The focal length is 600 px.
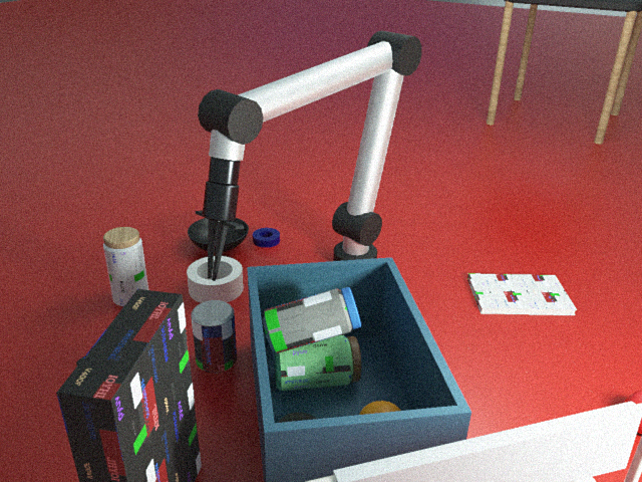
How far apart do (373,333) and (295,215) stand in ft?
1.77

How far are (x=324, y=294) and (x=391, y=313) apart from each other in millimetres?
162

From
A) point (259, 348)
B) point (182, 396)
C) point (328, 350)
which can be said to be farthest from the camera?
point (328, 350)

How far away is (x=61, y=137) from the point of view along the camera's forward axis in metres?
2.10

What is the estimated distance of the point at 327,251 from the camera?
1.44 meters

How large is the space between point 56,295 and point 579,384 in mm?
1031

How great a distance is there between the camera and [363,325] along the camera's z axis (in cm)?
113.6

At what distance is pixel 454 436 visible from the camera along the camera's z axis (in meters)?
0.78

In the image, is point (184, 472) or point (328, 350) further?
point (328, 350)

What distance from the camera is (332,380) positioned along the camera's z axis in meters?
0.99

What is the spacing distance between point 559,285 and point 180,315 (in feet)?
2.91

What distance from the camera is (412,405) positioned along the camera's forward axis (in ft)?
3.18

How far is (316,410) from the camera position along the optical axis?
38.75 inches

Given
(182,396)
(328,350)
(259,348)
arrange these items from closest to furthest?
1. (182,396)
2. (259,348)
3. (328,350)

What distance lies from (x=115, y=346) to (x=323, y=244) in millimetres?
862

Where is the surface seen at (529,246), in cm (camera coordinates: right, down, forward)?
(50.4, 1.3, 147.9)

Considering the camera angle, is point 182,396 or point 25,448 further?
point 25,448

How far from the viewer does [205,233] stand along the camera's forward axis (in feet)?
4.84

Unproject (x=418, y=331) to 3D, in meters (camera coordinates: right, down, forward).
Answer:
(0.147, 0.137, 0.913)

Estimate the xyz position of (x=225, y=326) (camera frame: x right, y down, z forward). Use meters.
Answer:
(-0.162, 0.145, 1.017)

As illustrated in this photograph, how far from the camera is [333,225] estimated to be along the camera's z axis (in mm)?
1351

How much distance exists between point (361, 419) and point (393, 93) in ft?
2.35
